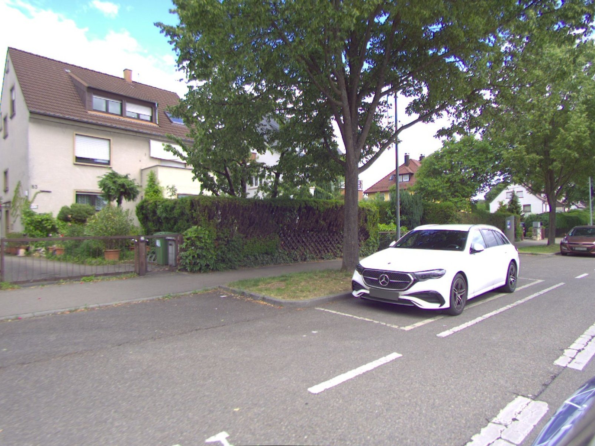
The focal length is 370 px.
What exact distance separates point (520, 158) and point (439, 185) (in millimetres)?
4841

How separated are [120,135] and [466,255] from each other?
19.7 meters

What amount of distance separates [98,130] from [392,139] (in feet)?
54.7

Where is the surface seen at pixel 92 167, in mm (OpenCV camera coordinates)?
(-11035, -2866, 19373)

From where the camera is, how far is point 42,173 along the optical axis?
17634mm

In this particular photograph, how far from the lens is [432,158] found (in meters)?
23.3

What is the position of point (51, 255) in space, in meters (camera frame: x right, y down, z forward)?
(-10.03, 1.28, 14.57)

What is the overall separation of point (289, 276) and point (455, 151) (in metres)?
18.8

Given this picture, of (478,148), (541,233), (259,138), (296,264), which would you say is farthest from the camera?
(541,233)

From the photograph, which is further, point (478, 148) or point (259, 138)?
point (478, 148)

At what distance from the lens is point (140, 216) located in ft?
42.2

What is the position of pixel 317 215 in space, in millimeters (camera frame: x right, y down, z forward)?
(732, -249, 13543)

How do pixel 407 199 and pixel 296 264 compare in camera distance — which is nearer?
pixel 296 264

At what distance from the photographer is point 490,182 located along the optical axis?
23509mm

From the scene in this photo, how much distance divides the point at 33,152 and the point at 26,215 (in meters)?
2.93

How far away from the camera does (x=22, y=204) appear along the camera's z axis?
17001mm

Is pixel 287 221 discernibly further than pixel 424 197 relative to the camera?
No

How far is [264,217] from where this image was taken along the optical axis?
1197 centimetres

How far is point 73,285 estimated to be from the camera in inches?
310

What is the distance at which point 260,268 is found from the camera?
36.2ft

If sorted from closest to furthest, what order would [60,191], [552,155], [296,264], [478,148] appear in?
1. [296,264]
2. [60,191]
3. [478,148]
4. [552,155]

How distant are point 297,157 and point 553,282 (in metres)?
8.22

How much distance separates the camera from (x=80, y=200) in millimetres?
19223
